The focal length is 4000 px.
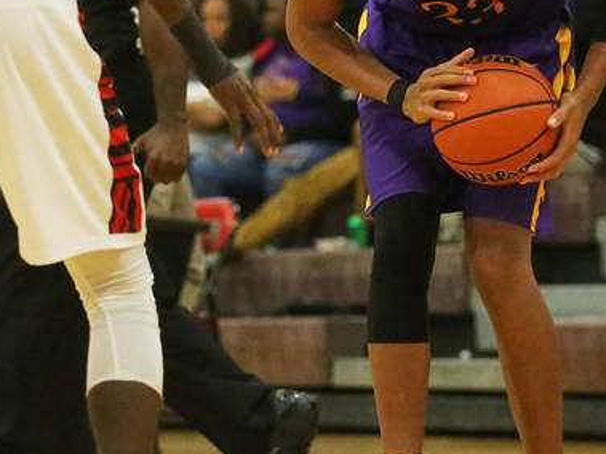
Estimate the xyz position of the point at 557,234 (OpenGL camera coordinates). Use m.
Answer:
(1.06, -0.03, -16.63)

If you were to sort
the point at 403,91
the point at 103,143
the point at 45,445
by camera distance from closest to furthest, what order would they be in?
1. the point at 103,143
2. the point at 403,91
3. the point at 45,445

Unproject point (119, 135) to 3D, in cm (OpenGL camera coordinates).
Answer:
(-30, 15, -646)

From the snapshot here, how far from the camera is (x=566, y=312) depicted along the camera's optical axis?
53.0ft

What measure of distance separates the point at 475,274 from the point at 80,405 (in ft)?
12.9

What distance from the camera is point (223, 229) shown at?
16.6 metres

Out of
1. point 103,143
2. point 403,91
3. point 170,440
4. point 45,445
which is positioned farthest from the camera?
point 170,440

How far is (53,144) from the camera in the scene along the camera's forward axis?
621cm

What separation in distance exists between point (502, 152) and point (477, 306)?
28.8 ft

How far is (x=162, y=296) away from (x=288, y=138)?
8.08 metres

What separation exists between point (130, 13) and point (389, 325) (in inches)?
82.0

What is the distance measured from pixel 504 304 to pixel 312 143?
1052 centimetres

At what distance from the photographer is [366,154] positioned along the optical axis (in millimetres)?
8141

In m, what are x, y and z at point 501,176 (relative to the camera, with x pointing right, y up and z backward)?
(0.38, 0.10, -7.69)

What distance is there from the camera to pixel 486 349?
1604 cm

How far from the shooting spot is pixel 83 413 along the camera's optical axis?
11.8m

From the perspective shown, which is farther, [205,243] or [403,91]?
[205,243]

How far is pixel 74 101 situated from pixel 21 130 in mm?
121

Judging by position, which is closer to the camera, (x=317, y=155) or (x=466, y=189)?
(x=466, y=189)

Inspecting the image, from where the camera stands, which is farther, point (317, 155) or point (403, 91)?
point (317, 155)

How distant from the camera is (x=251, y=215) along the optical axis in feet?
59.8

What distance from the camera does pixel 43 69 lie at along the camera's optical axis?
620cm

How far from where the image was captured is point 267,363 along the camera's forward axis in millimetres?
16438
